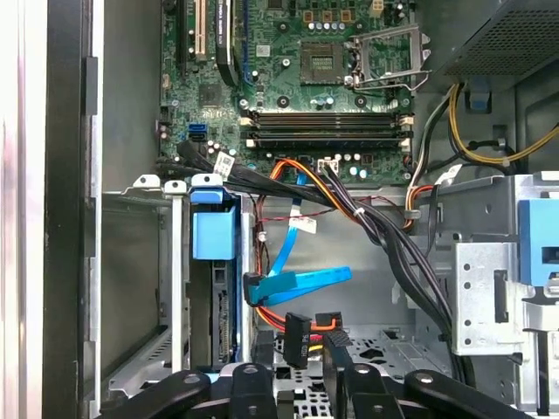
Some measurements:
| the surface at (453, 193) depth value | 25.0 cm |
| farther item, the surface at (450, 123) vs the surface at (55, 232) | The surface at (450, 123) |
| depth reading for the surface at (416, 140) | 33.8 cm |
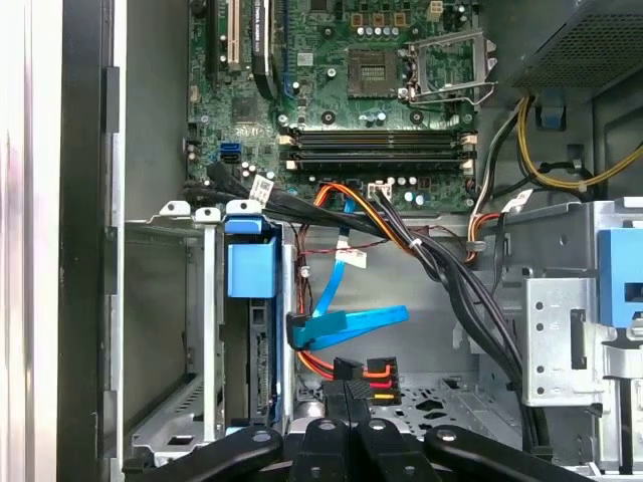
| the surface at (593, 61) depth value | 26.7 cm |
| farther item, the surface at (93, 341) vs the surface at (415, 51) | The surface at (415, 51) |
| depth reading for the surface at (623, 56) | 26.1 cm |
